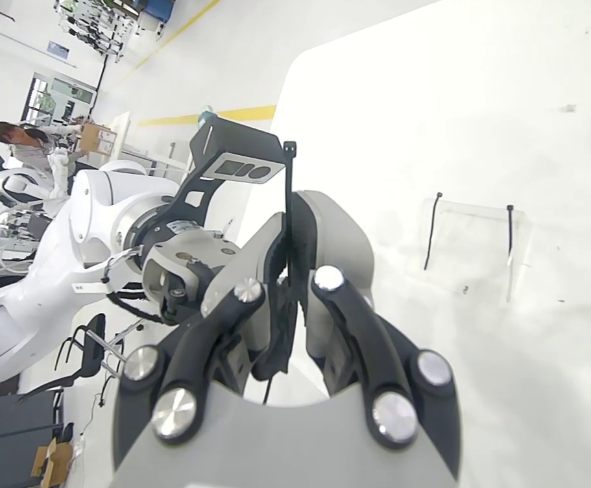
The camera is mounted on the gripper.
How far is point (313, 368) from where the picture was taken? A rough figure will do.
46 cm
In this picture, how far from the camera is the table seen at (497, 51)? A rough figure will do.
33 cm
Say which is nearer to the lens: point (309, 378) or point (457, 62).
point (457, 62)
